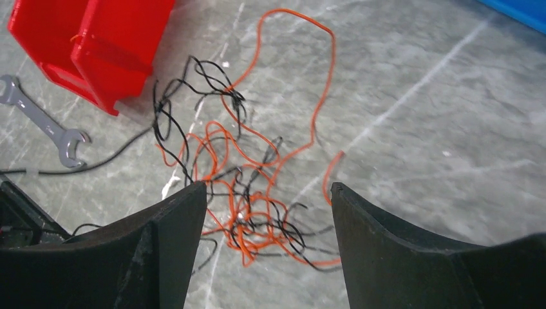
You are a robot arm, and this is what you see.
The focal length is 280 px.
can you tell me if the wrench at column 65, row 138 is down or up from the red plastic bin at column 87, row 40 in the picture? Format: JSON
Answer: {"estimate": "down"}
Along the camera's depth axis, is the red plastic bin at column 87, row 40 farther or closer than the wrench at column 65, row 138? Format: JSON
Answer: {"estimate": "closer"}
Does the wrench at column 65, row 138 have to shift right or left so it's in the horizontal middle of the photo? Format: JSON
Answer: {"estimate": "right"}
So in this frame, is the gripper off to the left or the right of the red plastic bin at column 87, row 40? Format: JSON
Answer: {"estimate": "right"}
